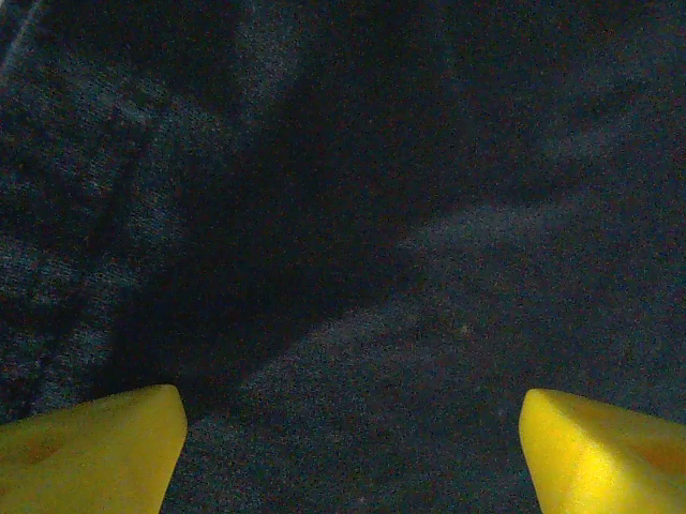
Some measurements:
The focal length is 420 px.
Q1. Give me the range from the camera to the spot at (229, 193). A rough figure will do.
A1. 9 centimetres

Q2. What's the depth to the spot at (173, 412)? A rough figure will do.
A2. 9 centimetres

Q3. 6 centimetres: is the spot at (387, 441) farther than that from the camera?
A3. yep

Q4. Say the depth of the spot at (600, 170). A rough figure will do.
A4. 15 centimetres

Q5. camera distance: the spot at (76, 238) less than the spot at (467, 36)?
A5. yep

Q6. What's the camera depth reading for the spot at (586, 441)? A rough figure will do.
A6. 7 centimetres

